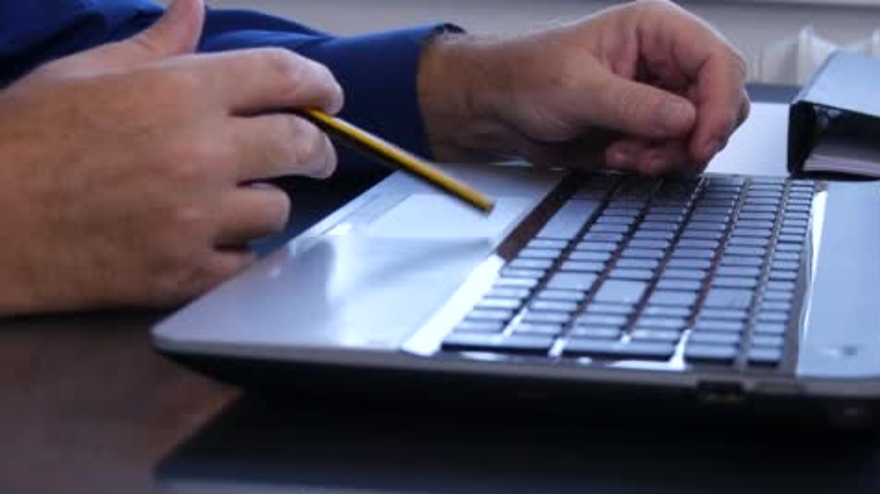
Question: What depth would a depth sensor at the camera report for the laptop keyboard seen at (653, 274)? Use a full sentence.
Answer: The depth of the laptop keyboard seen at (653, 274) is 1100 millimetres.

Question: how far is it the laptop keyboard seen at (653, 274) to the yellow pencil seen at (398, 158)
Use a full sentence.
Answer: As the crow flies, the laptop keyboard seen at (653, 274) to the yellow pencil seen at (398, 158) is 169 millimetres.

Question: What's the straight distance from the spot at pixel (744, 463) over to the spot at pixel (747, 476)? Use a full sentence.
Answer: The Euclidean distance from the spot at pixel (744, 463) to the spot at pixel (747, 476) measures 12 millimetres.

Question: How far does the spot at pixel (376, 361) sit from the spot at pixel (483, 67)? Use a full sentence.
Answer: Taking depth into account, the spot at pixel (483, 67) and the spot at pixel (376, 361) are 567 millimetres apart.

